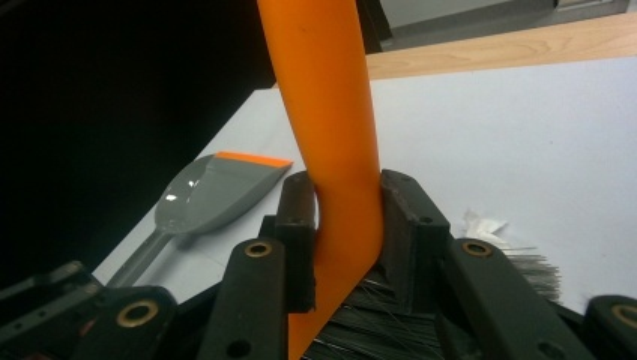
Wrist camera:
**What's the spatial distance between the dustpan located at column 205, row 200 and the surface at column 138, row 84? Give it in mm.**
383 millimeters

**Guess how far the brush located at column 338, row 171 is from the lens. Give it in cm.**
9.2 centimeters

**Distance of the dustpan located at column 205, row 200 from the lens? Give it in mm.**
447 millimeters

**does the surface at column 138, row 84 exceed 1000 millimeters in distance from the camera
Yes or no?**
no

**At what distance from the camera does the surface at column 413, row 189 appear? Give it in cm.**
9.3 centimeters

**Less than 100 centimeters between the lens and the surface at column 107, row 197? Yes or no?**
yes

